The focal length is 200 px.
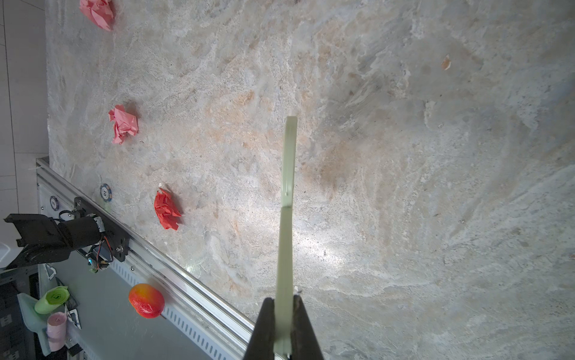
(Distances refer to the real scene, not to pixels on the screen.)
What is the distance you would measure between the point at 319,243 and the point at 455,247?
0.148m

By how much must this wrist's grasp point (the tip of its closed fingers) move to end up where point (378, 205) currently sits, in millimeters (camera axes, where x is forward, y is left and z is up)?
(146, -122, 38)

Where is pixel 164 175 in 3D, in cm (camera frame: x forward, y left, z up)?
(37.9, 21.0, 3.3)

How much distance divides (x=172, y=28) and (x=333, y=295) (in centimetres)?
45.0

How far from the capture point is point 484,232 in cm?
20.5

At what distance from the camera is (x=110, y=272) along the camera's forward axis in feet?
1.651

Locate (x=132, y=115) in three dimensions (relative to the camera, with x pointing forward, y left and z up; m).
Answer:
(0.387, 0.278, 0.144)

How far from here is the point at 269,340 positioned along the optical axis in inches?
2.70

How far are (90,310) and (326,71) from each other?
821 mm

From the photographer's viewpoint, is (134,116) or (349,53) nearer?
(349,53)

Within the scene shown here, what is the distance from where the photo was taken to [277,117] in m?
0.274

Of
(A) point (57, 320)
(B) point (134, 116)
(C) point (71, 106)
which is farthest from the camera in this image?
(A) point (57, 320)

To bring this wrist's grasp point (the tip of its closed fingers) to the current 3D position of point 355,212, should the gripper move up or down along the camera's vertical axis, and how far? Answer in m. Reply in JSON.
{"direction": "up", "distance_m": 0.029}

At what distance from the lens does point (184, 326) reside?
1.367 feet

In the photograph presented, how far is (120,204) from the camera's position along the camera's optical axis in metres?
0.449

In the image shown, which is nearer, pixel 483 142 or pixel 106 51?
pixel 483 142

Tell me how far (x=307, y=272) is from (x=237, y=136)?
0.700 ft

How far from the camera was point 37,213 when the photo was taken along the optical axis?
614mm

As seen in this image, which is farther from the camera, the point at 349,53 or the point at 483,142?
the point at 349,53

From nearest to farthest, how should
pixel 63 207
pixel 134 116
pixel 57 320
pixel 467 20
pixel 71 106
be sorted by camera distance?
pixel 467 20 → pixel 134 116 → pixel 71 106 → pixel 63 207 → pixel 57 320

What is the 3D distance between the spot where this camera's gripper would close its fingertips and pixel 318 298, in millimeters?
225

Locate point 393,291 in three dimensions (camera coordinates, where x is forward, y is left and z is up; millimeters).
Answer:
(249, -144, -111)

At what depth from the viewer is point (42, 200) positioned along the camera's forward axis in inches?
23.35

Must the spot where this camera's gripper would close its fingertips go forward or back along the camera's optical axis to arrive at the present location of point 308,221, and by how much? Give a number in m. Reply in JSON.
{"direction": "forward", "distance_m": 0.185}

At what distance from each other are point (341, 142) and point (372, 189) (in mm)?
64

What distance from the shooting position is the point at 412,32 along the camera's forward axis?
20.3 cm

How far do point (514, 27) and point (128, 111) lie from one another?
537 millimetres
